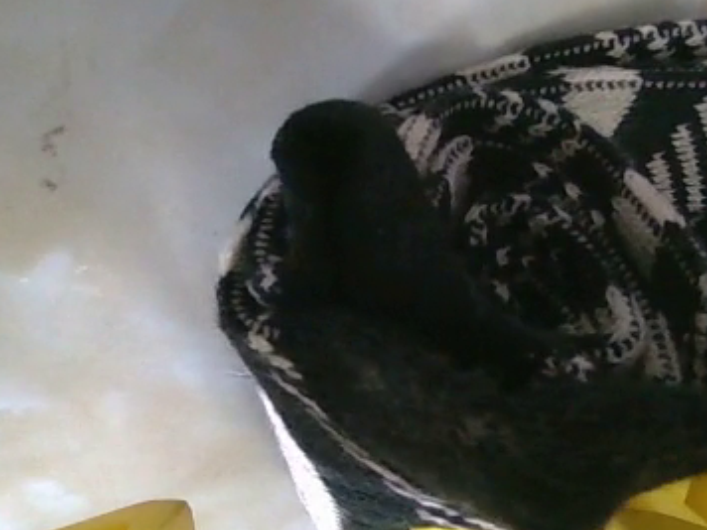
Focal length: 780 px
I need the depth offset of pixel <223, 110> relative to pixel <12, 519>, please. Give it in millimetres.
Around -26 millimetres

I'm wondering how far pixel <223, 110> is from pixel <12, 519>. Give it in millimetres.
Around 75 millimetres

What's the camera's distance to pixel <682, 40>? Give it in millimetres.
Around 121 millimetres

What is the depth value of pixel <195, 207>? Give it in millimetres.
Around 107 millimetres

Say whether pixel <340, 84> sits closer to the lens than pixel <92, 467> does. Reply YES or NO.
YES

